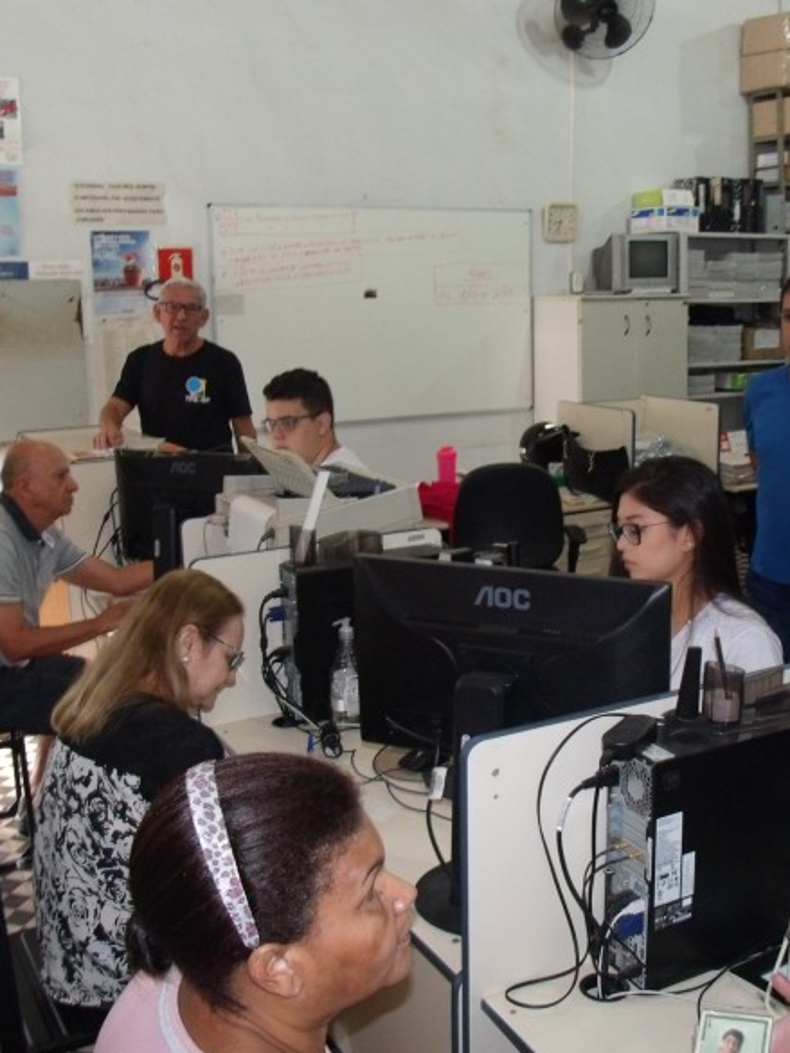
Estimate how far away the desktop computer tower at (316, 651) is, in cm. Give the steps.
Edges: (318, 563), (320, 722)
Actual span: about 33.9 cm
Apparent span = sqrt((320 - 318)^2 + (722 - 563)^2) = 159 px
Focal length: about 1160 px
Depth = focal length * actual span / apparent span = 1160 * 33.9 / 159 = 247.3 cm
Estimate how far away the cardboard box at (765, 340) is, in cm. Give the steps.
Edges: (741, 342), (780, 342)
Actual span: about 24.0 cm
Apparent span = 780 - 741 = 39 px
Depth = focal length * actual span / apparent span = 1160 * 24.0 / 39 = 713.8 cm
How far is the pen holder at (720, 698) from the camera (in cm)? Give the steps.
Edges: (724, 665), (720, 725)
Actual span: about 8.3 cm
Apparent span = sqrt((724 - 720)^2 + (725 - 665)^2) = 60 px
Depth = focal length * actual span / apparent span = 1160 * 8.3 / 60 = 160.5 cm
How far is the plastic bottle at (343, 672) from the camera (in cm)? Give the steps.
Edges: (341, 620), (345, 726)
Actual span: about 22.8 cm
Apparent span = sqrt((345 - 341)^2 + (726 - 620)^2) = 106 px
Depth = focal length * actual span / apparent span = 1160 * 22.8 / 106 = 249.5 cm
